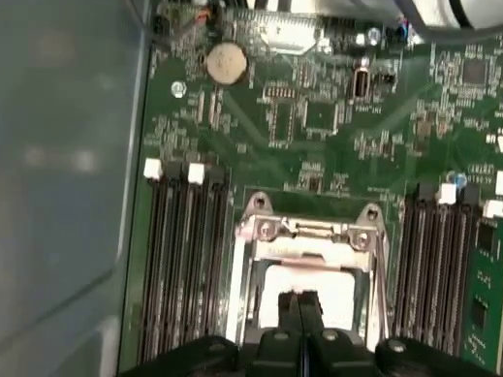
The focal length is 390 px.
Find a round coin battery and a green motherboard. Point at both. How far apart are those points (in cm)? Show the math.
Round coin battery: pixel (226, 63), depth ≈ 18.7 cm
Green motherboard: pixel (335, 135), depth ≈ 19.2 cm
Difference across the image ≈ 6.4 cm
Depth difference = 19.2 - 18.7 = 0.5 cm
Total distance = √(difference across the image² + depth difference²) = √(6.4² + 0.5²) = 6.4 cm
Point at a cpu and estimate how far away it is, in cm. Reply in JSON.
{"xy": [333, 280], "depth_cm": 18.2}
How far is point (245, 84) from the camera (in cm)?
19.3
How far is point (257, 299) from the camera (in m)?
0.19
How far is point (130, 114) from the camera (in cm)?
18.5
